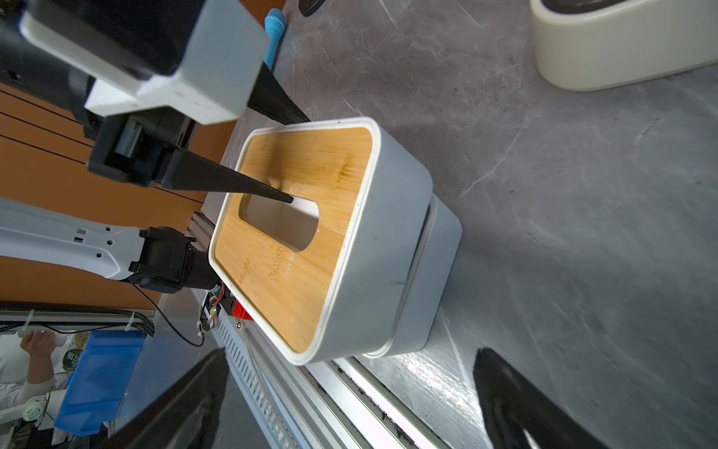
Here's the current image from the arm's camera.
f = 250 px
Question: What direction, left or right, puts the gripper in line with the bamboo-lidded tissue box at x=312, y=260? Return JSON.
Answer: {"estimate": "left"}

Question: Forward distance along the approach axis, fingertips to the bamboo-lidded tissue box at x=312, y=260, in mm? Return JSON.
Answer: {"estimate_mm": 51}

